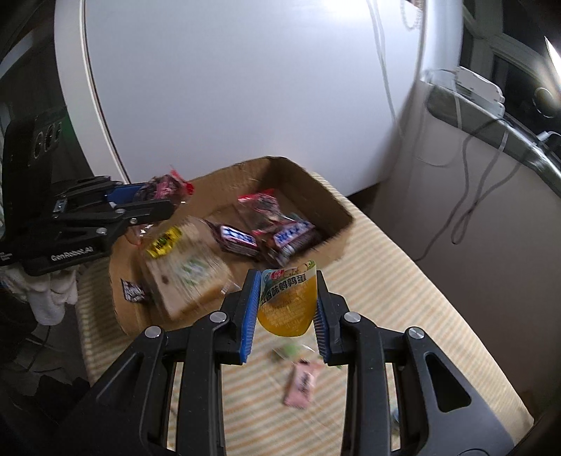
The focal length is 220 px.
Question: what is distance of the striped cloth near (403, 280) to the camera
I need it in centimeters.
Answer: 22.8 cm

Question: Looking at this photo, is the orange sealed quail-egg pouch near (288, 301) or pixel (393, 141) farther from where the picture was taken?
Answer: pixel (393, 141)

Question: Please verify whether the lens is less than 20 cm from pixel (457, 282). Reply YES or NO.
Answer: NO

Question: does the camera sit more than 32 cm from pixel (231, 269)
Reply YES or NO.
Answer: NO

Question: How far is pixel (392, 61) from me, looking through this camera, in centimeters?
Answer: 31.3 cm

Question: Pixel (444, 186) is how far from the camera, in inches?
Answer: 16.9 in

